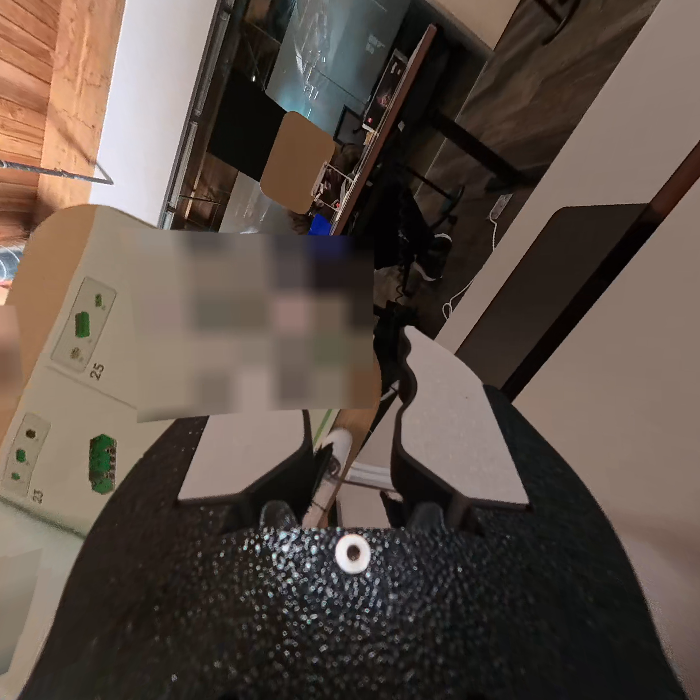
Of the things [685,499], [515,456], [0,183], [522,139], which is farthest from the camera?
[0,183]

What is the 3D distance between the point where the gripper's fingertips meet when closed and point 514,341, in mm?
227

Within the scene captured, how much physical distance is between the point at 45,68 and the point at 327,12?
250.7 centimetres

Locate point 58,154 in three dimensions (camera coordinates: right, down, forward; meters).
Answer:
(-2.765, -1.858, 2.789)

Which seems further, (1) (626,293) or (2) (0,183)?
(2) (0,183)

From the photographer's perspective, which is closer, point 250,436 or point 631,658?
point 631,658

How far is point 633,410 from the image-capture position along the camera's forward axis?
0.613 feet

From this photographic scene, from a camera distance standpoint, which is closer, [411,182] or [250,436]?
[250,436]

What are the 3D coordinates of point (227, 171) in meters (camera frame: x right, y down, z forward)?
(-1.475, -2.152, 3.542)

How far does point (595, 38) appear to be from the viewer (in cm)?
156.5

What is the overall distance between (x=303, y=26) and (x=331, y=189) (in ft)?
8.47

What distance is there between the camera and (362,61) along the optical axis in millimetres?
2929

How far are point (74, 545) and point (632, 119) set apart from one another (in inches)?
21.82

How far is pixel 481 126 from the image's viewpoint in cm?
248.4

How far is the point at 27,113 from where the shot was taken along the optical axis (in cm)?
249.6

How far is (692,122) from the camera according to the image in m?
0.23

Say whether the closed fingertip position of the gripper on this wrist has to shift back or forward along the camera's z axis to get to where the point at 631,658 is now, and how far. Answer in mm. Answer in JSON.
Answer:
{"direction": "back", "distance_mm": 102}

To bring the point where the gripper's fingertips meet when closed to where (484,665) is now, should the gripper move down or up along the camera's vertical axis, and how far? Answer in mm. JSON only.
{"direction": "down", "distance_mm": 51}

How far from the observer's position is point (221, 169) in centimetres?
351.4

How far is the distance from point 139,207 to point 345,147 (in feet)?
8.39

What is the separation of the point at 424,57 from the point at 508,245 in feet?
4.29

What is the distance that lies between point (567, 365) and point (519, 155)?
212.3 cm

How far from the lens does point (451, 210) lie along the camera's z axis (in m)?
2.32

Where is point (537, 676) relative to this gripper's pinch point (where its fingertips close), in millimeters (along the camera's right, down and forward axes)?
(24, 52, -106)

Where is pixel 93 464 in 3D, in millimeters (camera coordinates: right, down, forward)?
(-157, 70, 179)

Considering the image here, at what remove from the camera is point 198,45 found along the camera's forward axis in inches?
104.69

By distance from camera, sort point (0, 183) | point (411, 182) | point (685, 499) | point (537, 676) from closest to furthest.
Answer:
point (537, 676) < point (685, 499) < point (0, 183) < point (411, 182)
